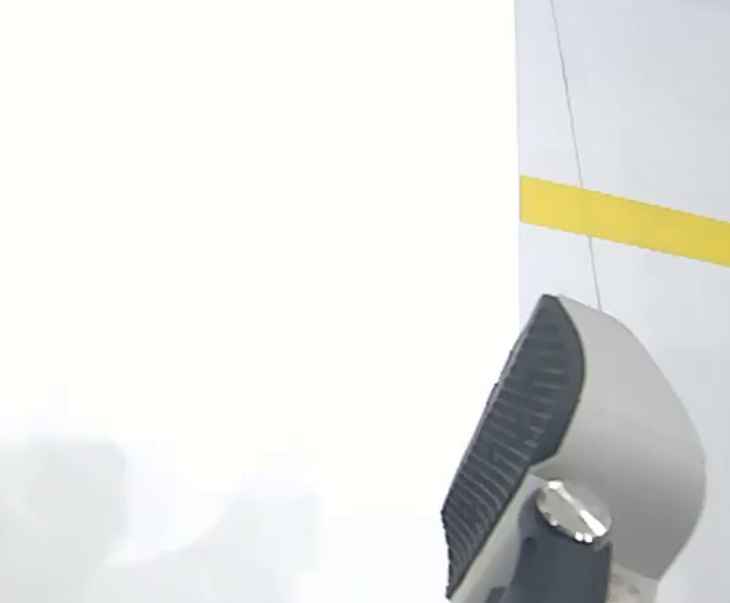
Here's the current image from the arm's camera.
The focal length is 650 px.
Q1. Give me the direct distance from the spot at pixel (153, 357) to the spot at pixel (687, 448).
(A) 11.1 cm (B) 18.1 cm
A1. (B) 18.1 cm

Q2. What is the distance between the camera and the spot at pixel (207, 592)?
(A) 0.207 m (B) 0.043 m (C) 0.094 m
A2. (A) 0.207 m

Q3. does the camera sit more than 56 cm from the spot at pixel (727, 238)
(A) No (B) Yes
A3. (B) Yes

